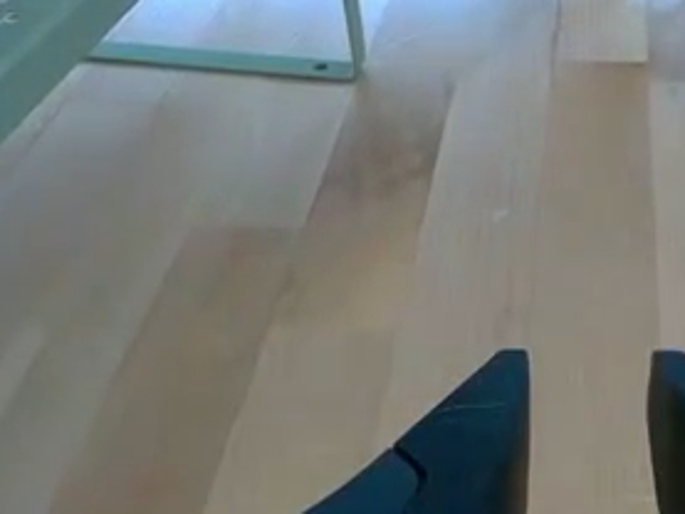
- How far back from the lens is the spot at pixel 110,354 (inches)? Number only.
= 12.0
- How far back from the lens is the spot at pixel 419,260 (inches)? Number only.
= 12.1
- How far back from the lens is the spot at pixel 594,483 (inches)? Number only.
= 9.2
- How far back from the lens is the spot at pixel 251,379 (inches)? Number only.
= 11.3
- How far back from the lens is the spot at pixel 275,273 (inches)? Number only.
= 12.5
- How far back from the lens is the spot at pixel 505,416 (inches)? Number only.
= 3.2
